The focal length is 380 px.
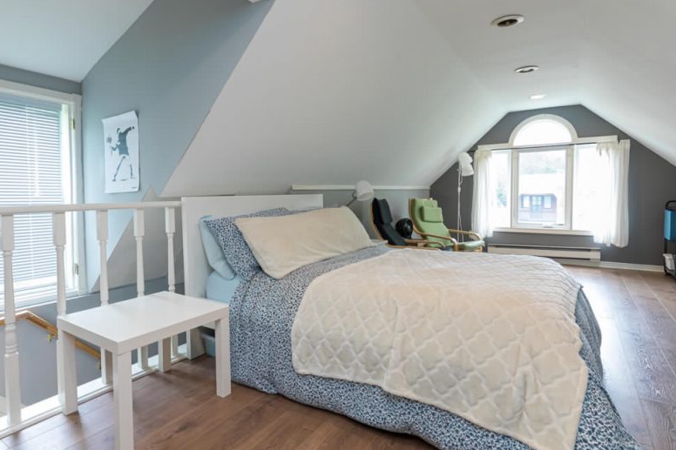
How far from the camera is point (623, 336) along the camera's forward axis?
2756 mm

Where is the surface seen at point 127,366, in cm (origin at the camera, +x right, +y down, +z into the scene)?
(-79, 53, 143)

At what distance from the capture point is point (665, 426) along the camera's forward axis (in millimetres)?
1722

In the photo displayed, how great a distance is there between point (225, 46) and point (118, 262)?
6.40ft

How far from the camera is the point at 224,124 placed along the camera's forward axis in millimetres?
2205

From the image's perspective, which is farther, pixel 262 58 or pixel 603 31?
pixel 603 31

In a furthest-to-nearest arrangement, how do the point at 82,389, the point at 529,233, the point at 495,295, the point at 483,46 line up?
1. the point at 529,233
2. the point at 483,46
3. the point at 82,389
4. the point at 495,295

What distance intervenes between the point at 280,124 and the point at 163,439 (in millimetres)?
1861

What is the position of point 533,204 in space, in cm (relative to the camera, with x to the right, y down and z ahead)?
(290, -32, 578)

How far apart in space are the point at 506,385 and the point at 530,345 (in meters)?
0.16

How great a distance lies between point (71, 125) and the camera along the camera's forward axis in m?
3.10

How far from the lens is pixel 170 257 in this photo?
227 centimetres

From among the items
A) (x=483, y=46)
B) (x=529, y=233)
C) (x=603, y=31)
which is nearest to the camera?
(x=603, y=31)

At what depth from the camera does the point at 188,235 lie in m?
2.25

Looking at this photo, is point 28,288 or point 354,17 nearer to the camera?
point 354,17

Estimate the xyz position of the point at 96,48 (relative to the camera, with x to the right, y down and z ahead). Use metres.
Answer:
(-1.85, -1.35, 2.77)

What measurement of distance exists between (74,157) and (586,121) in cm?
607

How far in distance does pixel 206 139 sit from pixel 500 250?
194 inches

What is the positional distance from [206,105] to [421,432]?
1891mm

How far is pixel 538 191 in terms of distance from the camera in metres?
5.72

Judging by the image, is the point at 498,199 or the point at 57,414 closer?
the point at 57,414

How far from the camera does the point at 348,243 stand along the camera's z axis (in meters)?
2.74

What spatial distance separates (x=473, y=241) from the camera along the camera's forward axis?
509 centimetres
